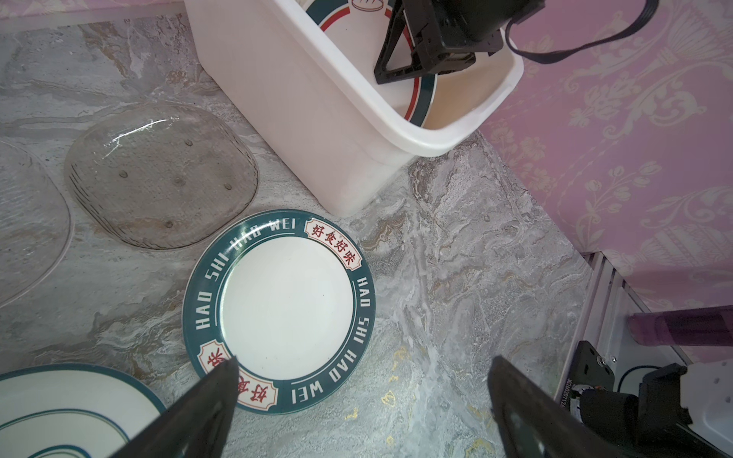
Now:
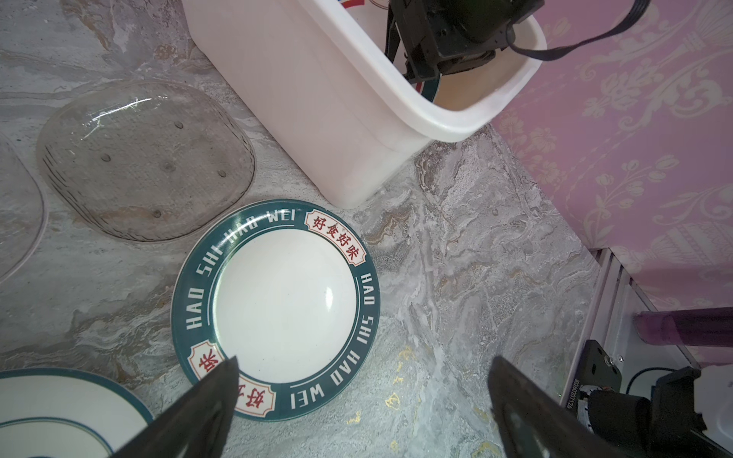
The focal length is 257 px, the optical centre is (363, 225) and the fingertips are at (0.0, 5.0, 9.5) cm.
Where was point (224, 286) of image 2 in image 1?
[230, 290]
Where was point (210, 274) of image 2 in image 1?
[217, 279]
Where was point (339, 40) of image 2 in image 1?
[330, 71]
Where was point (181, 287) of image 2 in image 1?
[191, 291]
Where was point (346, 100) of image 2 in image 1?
[339, 120]
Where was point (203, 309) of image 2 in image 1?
[211, 311]
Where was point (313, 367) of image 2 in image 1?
[312, 365]
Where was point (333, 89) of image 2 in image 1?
[327, 110]
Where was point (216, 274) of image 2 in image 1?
[223, 279]
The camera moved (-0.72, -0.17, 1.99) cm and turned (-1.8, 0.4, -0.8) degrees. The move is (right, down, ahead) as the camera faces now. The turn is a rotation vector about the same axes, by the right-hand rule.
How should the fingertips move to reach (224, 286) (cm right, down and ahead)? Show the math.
In image 1: (230, 290)
Lens distortion: small
Corrected for the turn = (230, 290) rotated by (1.8, -0.4, 0.8) degrees = (228, 280)
Parallax in y = 280 - 286 = -6 px, too small to triangulate
Depth: about 23.0 cm
Right of the camera: about -12.4 cm
Down from the camera: about 5.1 cm
Offset = (right, down, depth) - fingertips = (-12.4, 5.1, 23.0) - (0.0, 5.0, 9.5) = (-12.4, 0.1, 13.5) cm
Between the fingers? no
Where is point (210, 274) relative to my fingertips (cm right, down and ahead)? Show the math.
In image 1: (217, 279)
Lens distortion: small
Corrected for the turn = (217, 279) rotated by (1.8, -0.4, 0.8) degrees = (215, 269)
Parallax in x = 215 - 210 = 5 px, too small to triangulate
Depth: about 22.4 cm
Right of the camera: about -13.4 cm
Down from the camera: about 4.1 cm
Offset = (right, down, depth) - fingertips = (-13.4, 4.1, 22.4) - (0.0, 5.0, 9.5) = (-13.4, -0.9, 12.9) cm
Between the fingers? no
